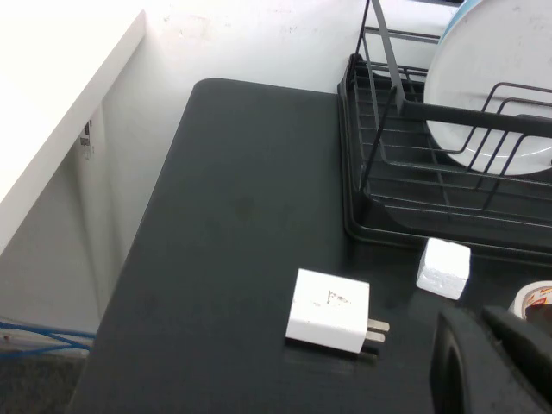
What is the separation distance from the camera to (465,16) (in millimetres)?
450

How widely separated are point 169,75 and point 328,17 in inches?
8.58

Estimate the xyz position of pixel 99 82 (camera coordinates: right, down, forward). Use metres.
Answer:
(-0.181, -0.138, 0.549)

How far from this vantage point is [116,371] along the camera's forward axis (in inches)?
13.31

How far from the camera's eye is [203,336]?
36.5 centimetres

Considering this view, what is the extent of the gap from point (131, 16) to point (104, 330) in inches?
16.92

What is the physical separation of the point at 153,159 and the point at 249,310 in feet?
1.457

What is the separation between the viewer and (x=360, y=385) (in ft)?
1.144

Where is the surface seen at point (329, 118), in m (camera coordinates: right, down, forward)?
(0.069, -0.116, 0.629)

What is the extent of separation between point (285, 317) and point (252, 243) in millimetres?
82

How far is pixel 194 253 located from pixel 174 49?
0.347 metres

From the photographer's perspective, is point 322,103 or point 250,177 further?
point 322,103

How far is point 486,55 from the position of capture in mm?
472

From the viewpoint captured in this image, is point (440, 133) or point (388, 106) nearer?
point (388, 106)

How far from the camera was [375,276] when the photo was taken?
0.429m

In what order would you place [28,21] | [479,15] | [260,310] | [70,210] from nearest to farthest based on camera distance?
[260,310], [479,15], [28,21], [70,210]

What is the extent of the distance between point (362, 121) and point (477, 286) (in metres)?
0.233

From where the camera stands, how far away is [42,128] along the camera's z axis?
1.489 ft

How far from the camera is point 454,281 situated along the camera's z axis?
0.409 m

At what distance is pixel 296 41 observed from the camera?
0.653m

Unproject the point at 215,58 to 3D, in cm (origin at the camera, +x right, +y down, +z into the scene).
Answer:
(-7.4, -20.1, 67.3)

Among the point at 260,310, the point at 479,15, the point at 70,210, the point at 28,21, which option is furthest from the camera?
the point at 70,210

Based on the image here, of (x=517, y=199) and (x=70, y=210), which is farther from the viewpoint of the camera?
(x=70, y=210)
